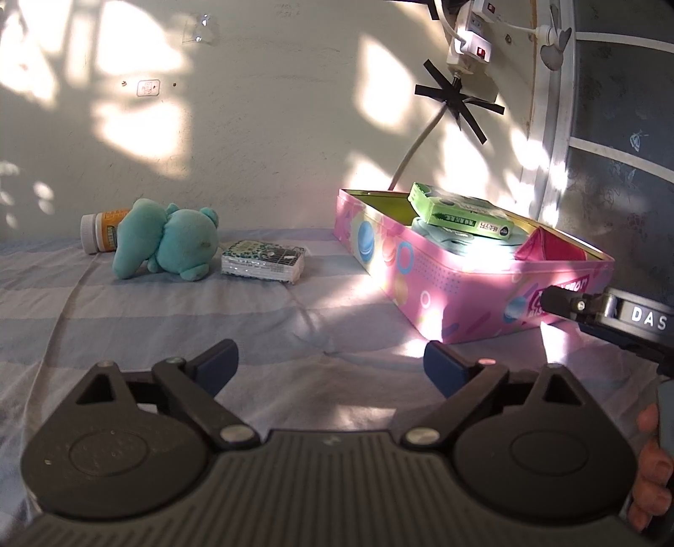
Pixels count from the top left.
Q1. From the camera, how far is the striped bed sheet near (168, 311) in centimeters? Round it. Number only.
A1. 24

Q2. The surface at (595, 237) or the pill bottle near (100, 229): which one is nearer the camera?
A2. pill bottle near (100, 229)

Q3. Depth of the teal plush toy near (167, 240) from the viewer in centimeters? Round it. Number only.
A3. 28

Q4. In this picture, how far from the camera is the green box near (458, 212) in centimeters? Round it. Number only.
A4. 35

